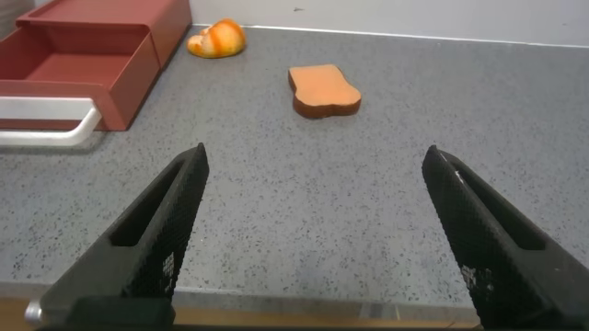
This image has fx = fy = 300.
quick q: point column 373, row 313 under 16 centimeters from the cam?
No.
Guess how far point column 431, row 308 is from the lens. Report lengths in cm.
Roughly 24.8 centimeters.
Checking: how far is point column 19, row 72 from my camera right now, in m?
Roughly 0.439 meters.
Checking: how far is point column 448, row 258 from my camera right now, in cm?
Roughly 27.6 centimeters.
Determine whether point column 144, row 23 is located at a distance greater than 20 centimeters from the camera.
Yes.
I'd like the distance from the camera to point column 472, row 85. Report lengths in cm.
Roughly 49.6 centimeters.
